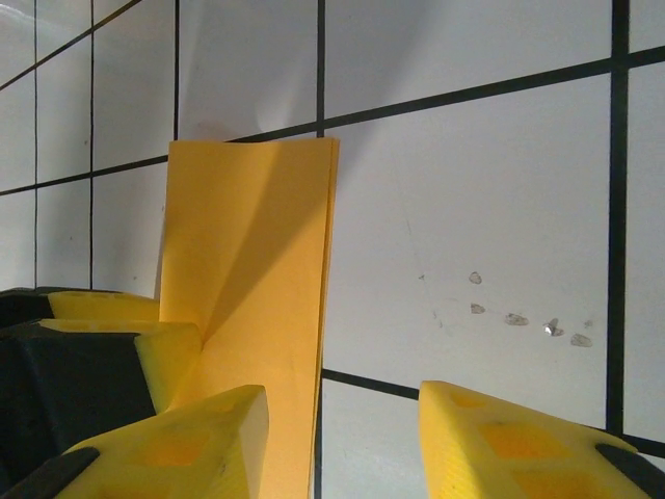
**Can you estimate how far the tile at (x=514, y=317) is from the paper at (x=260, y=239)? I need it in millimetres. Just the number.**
110

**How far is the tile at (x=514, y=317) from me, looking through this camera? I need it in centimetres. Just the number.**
12

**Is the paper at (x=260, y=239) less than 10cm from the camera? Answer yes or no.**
No

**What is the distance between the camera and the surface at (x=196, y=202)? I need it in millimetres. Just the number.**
210

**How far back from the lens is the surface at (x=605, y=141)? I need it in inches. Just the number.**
4

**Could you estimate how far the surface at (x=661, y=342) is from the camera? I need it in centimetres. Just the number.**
10

